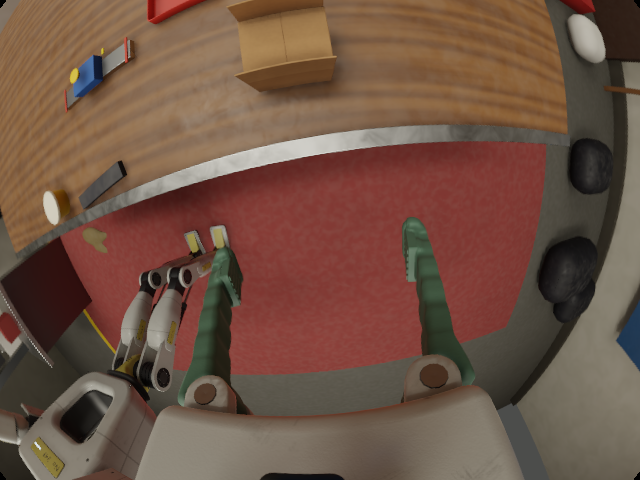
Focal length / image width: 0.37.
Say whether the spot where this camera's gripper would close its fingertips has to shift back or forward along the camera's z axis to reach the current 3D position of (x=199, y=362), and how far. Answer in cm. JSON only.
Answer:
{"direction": "back", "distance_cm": 9.6}

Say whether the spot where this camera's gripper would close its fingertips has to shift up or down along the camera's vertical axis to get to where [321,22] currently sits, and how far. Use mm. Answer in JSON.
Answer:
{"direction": "up", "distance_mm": 318}

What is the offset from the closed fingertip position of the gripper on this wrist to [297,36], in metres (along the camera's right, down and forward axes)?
(-0.031, -0.296, 0.073)

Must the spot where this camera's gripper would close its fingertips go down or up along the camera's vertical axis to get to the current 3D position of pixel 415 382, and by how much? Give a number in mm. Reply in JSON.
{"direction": "down", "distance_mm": 35}

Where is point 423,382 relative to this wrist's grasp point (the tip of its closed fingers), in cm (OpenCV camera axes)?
(3.2, 3.5, -11.9)

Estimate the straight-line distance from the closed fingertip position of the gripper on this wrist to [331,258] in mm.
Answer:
1303

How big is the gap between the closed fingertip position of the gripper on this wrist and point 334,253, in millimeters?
1287

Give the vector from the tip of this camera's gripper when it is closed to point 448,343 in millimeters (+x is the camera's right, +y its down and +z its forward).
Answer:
(47, 29, -106)

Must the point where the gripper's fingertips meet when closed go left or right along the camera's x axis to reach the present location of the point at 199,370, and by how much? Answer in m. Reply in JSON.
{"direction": "left", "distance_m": 0.047}

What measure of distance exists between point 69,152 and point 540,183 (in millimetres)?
2547

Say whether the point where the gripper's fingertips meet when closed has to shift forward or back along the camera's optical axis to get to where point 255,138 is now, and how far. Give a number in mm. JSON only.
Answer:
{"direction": "forward", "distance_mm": 221}

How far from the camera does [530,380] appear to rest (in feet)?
8.612

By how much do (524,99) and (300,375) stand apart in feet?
8.106

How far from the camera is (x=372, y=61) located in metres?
0.336

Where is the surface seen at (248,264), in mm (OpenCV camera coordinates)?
(-463, 159, 1489)

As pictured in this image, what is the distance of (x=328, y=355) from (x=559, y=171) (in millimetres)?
2555

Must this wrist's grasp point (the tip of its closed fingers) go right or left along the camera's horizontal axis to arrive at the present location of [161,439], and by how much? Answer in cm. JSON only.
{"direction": "left", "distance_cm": 4.3}

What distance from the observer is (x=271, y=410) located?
8.080 feet

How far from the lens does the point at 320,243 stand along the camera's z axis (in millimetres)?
1428

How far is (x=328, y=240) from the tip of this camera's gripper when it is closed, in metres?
1.244
